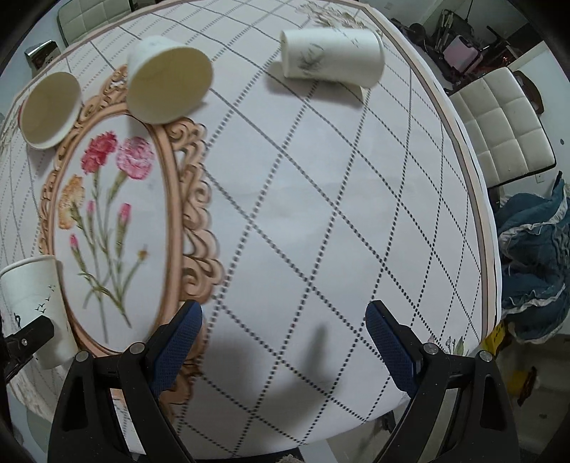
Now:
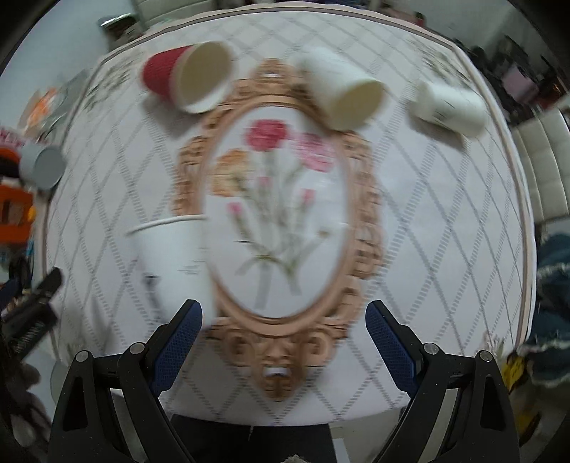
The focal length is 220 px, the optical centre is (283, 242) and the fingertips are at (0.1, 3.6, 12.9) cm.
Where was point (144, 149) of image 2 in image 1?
[24, 192]
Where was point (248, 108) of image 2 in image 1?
[89, 128]
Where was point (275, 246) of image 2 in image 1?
[102, 275]
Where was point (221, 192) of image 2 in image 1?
[64, 225]
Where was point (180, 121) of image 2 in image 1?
[44, 158]
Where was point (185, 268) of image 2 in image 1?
[40, 306]
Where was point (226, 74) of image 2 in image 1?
[78, 98]
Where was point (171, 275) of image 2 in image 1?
[30, 314]
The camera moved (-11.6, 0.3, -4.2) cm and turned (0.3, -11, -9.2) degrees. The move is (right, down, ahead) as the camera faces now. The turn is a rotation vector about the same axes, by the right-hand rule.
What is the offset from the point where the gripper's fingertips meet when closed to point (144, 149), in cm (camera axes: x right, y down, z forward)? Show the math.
In image 1: (24, 192)
Lens distortion: too large to triangulate
Depth ≈ 21.9 cm
Right of the camera ≈ -17.6 cm
Down from the camera ≈ -11.7 cm
Offset = (right, down, depth) − fingertips = (-17.6, -11.7, 21.9) − (0.1, 3.6, 12.9) = (-17.7, -15.3, 9.0) cm
Is that point where the fingertips would close? no
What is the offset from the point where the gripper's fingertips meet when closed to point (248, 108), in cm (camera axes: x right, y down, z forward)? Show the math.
In image 1: (89, 128)
Lens distortion: too large to triangulate
Depth ≈ 21.9 cm
Right of the camera ≈ -4.0 cm
Down from the camera ≈ -15.5 cm
Offset = (right, down, depth) − fingertips = (-4.0, -15.5, 21.9) − (0.1, 3.6, 12.9) = (-4.1, -19.1, 9.0) cm
Is that point where the fingertips would close? no
